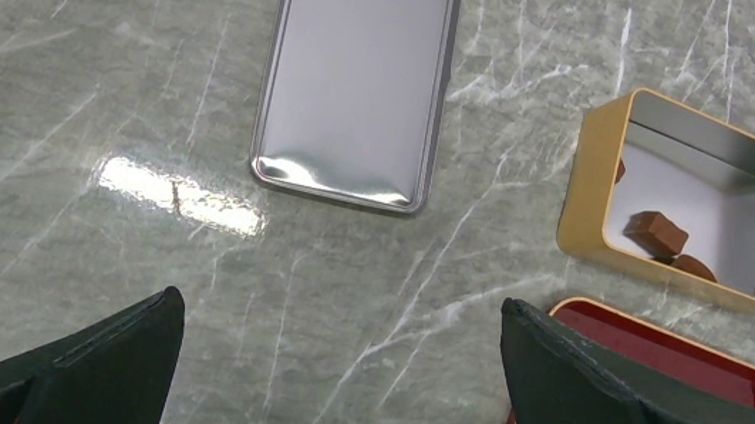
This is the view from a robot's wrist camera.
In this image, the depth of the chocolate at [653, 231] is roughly 40.7 centimeters.
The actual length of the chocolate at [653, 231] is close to 4.3 centimeters.
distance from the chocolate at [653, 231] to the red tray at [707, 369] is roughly 12.3 centimeters
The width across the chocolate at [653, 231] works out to 2.7 centimeters.
